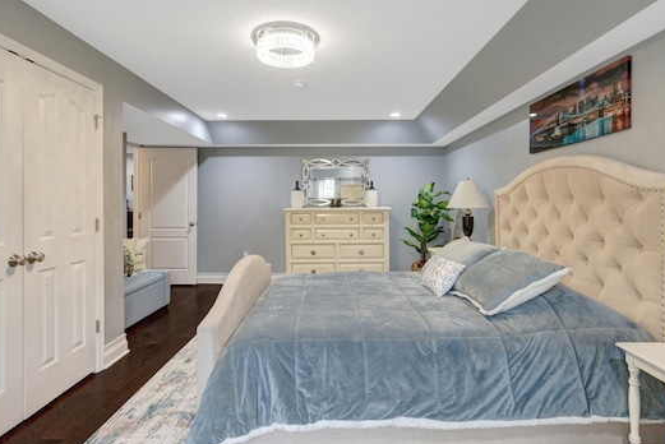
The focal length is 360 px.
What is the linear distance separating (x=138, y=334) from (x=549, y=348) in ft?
11.2

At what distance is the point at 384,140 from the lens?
4.96 metres

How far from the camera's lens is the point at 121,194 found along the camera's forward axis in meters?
2.97

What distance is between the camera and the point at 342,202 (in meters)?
5.23

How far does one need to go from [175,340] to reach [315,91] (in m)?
2.74

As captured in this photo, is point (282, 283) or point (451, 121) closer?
point (282, 283)

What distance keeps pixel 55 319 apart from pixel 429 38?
120 inches

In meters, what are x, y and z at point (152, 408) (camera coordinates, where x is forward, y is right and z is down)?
(2.21, -1.10, 1.13)

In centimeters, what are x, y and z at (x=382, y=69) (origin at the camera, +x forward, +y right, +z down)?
(297, 42, -129)

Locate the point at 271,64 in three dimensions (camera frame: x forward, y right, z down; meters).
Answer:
(2.40, -0.42, -1.08)

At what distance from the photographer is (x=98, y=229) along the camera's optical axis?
2.64 metres

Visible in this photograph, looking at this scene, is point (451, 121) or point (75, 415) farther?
point (451, 121)

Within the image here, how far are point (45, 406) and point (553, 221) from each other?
344cm

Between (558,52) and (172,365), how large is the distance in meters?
3.35

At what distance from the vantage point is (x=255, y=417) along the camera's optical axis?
63.2 inches

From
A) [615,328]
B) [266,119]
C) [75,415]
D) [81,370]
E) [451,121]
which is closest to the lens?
[615,328]

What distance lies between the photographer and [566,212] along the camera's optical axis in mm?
2265

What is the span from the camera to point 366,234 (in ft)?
15.8

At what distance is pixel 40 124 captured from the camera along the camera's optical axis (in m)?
2.12

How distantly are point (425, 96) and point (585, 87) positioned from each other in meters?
1.75

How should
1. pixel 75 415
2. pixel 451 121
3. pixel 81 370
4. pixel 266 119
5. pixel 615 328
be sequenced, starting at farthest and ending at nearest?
pixel 266 119 > pixel 451 121 > pixel 81 370 > pixel 75 415 > pixel 615 328

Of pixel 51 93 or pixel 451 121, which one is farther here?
pixel 451 121

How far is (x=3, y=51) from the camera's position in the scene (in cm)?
187
